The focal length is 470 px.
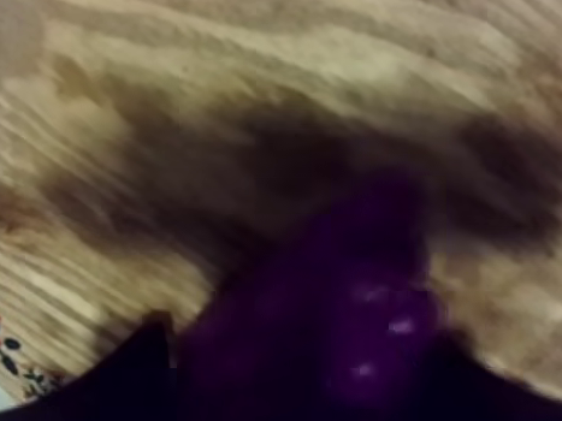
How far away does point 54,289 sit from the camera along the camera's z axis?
0.515 ft

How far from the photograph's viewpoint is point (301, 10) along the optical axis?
0.121 metres

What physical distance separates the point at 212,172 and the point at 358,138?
44 mm

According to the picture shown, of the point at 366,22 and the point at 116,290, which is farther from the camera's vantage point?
the point at 116,290

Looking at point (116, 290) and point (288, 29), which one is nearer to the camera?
point (288, 29)

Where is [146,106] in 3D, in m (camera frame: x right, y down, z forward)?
(-0.041, -0.031, 0.134)

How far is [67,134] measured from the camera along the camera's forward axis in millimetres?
139

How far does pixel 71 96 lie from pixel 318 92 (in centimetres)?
7.8

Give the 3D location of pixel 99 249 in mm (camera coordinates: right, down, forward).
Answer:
(-62, 13, 150)

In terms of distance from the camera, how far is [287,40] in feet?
0.407

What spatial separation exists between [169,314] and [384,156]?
0.288 ft

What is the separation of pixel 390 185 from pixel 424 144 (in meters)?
0.015

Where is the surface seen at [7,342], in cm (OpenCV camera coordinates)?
(-11.6, 5.6, 16.8)

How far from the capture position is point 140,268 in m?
0.150

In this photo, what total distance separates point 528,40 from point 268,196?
0.091m

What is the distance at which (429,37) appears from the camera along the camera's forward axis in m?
0.119

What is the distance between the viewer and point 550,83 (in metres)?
0.117

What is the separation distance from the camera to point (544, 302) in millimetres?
137

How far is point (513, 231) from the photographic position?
5.18 inches

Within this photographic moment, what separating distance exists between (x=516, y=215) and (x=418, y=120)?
0.043 metres
